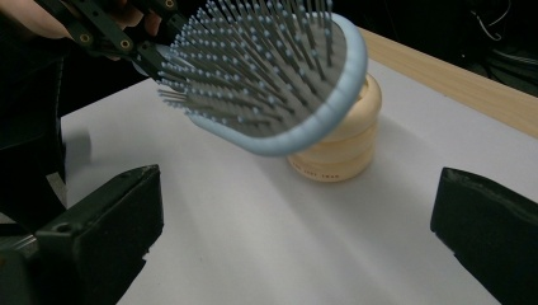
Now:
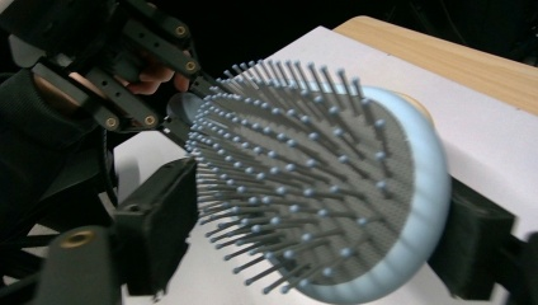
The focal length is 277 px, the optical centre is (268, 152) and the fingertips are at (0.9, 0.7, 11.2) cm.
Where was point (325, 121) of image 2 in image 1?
[299, 31]
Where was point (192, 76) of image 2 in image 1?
[168, 14]
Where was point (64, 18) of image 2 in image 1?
out of view
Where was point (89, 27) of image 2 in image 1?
out of view
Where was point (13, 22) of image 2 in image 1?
out of view
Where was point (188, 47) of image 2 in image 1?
out of view
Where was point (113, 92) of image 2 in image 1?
[91, 10]
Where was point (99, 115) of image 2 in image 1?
[74, 28]
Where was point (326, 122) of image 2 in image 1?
[299, 31]
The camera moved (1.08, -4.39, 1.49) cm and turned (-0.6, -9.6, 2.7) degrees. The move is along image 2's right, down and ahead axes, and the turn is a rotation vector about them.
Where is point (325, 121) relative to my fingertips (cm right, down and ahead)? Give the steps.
Same point in image 1: (299, 31)
Lens distortion: small
Without the rotation = (299, 31) rotated by (0.6, 9.6, -2.7) degrees = (341, 21)
Disparity in y = 21 - 121 = -100 px
Pixels from centre = 21 - 152 = -131 px
Depth = (focal length * move down - pixels from centre * move ahead) / disparity = (277 * (-4.39) - (-131) * 1.49) / (-100) = (-1216.03 - (-195.19)) / (-100) = -1020.84 / (-100) = 10.2 cm
Right of the camera = (x - centre x) * depth / focal length = (325 - 268) * 10.2 / 277 = 2.1 cm
Down from the camera = (y - centre y) * depth / focal length = (121 - 152) * 10.2 / 277 = -1.1 cm
Offset = (right, down, depth) - fingertips = (2.1, -1.1, 10.2) - (0.9, 0.7, 11.2) = (1.2, -1.8, -1.0) cm
Would the fingertips close on that exact spot? no
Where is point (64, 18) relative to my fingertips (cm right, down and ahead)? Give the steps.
Same point in image 1: out of view, so can't triangulate
Estimated depth: about 15.4 cm
Right of the camera: about -11.5 cm
Down from the camera: about -7.5 cm
Offset = (right, down, depth) - fingertips = (-11.5, -7.5, 15.4) - (0.9, 0.7, 11.2) = (-12.4, -8.2, 4.2) cm
Would the fingertips close on that exact spot? no
